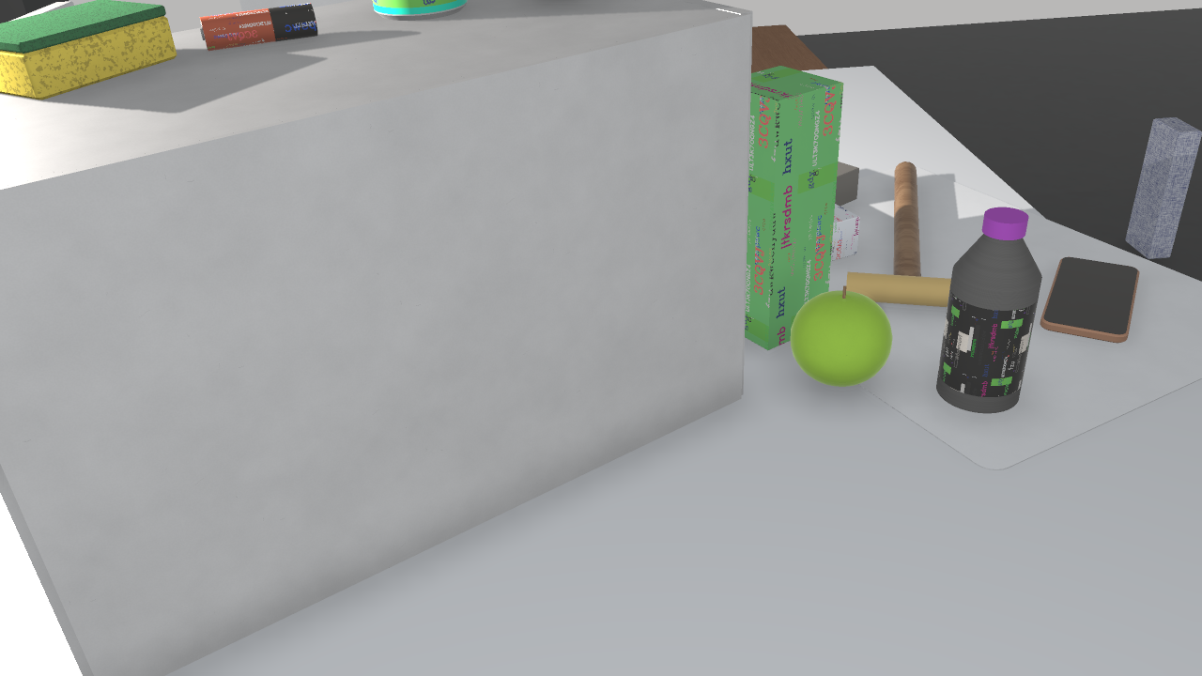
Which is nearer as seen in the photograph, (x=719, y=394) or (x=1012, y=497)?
(x=1012, y=497)

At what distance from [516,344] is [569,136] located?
13.7 centimetres

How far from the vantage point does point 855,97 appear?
1474 millimetres

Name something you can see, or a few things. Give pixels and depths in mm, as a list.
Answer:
- bottle [990, 317]: 733 mm
- hammer [904, 254]: 960 mm

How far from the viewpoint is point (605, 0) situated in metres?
0.72

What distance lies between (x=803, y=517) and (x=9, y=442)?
0.47 meters

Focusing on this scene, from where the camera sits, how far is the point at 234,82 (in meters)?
0.58

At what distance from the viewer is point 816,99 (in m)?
0.78

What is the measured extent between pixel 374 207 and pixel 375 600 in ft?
0.83

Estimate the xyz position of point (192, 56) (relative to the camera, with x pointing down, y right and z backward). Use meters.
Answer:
(-0.178, -0.258, -0.634)

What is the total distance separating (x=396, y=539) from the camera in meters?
0.65

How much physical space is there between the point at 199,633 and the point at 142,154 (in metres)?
0.29

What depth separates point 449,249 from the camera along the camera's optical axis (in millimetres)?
591

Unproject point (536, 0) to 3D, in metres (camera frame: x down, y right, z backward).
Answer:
(-0.245, -0.047, -0.728)

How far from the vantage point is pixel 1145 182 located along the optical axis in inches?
114.21

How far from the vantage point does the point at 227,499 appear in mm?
569

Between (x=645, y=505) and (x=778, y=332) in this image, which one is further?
(x=778, y=332)

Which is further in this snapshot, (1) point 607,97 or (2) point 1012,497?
(2) point 1012,497
